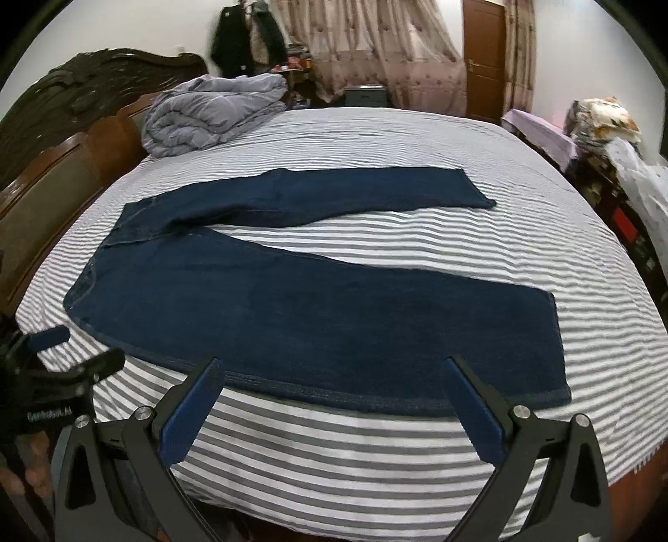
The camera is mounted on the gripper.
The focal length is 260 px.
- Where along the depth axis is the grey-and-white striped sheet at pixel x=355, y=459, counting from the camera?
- 194 mm.
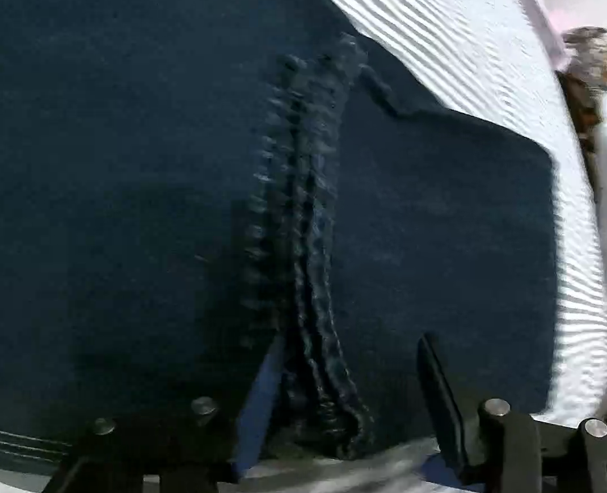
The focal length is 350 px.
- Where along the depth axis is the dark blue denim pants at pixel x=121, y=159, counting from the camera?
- 100 mm.
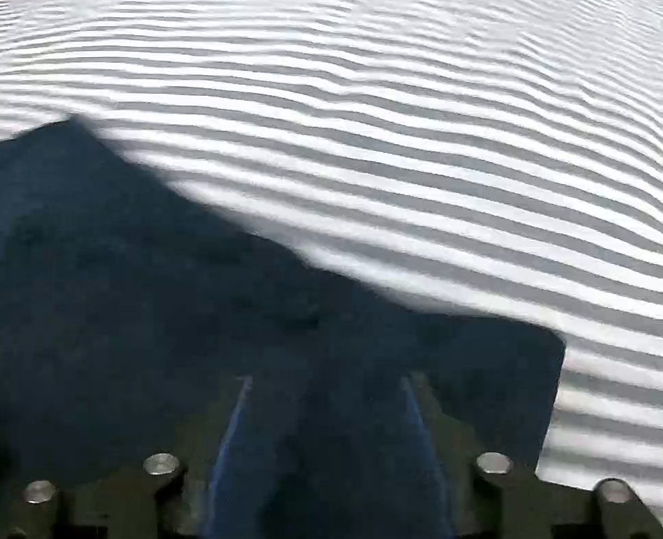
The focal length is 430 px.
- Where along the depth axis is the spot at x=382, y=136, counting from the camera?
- 259 mm.
